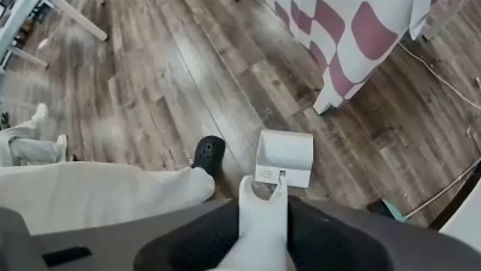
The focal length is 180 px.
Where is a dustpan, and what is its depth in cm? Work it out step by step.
Position in the image: (285, 158)
Edges: (256, 154), (312, 162)
Span in pixels = √((312 - 256)² + (162 - 154)²) = 57 px
Real span ≈ 24.8 cm
Depth = focal length × real span / span in pixels = 180 × 24.8 / 57 = 78.3 cm
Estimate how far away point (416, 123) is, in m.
0.75
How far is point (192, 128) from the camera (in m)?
0.88
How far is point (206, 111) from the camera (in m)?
0.90
